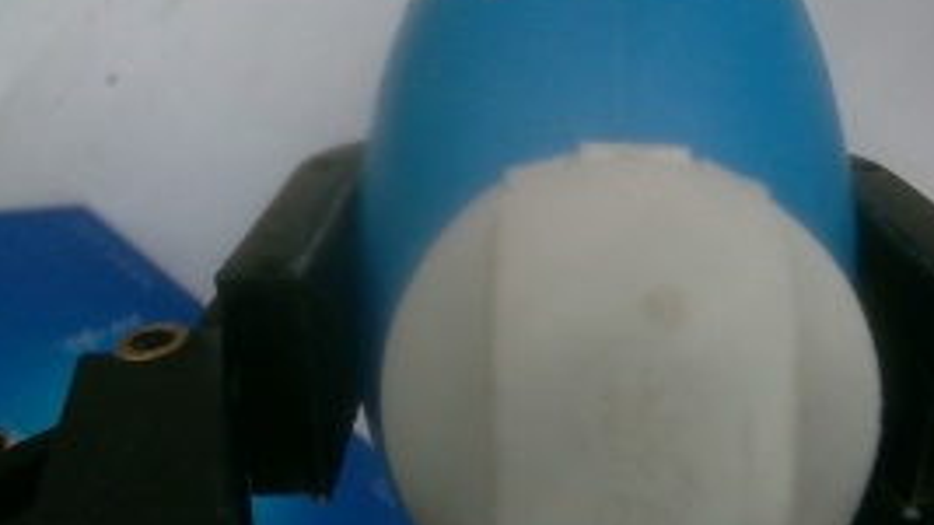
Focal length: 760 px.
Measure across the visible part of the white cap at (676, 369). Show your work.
Actual size ≈ 4.2 cm
Endpoints: (386, 369), (876, 369)
Size in the image = 876 - 386 = 490 px
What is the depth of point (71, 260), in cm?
32.0
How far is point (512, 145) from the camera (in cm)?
7.0
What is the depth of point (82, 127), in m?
0.377
